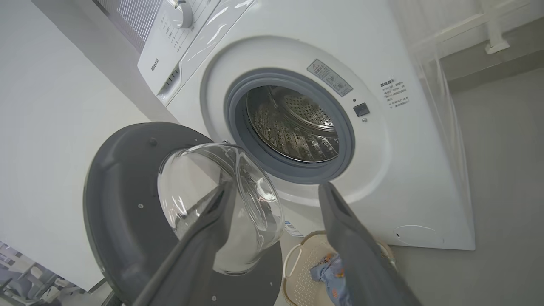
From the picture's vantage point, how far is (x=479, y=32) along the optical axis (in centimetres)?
76.7

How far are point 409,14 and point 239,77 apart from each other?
299 mm

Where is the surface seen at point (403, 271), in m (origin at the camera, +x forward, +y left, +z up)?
(0.521, -0.339, -0.300)

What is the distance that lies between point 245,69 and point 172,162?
8.59 inches

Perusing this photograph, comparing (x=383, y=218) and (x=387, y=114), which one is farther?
(x=383, y=218)

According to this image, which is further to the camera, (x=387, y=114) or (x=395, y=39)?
(x=387, y=114)

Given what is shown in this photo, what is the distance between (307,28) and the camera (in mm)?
293

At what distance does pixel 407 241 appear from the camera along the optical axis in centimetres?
52.4

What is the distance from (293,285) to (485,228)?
19.53 inches

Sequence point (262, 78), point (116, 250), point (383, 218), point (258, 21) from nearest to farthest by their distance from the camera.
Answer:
point (116, 250) → point (258, 21) → point (262, 78) → point (383, 218)

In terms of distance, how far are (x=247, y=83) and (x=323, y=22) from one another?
189 mm

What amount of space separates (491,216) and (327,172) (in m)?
0.414

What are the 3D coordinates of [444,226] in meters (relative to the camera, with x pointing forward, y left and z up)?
(0.431, -0.368, -0.155)

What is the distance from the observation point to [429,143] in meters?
0.325

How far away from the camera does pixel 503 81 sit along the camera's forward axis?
72.8 cm

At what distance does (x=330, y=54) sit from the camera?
11.93 inches

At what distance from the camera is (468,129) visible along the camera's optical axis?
70.3 cm

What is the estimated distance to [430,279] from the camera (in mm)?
473

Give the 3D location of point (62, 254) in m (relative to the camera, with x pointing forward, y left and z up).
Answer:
(1.085, 1.128, -0.549)

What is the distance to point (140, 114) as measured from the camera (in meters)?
1.458

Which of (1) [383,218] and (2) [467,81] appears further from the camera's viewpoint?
(2) [467,81]

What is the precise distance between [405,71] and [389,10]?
0.259ft

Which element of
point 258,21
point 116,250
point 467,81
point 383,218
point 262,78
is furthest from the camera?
point 467,81
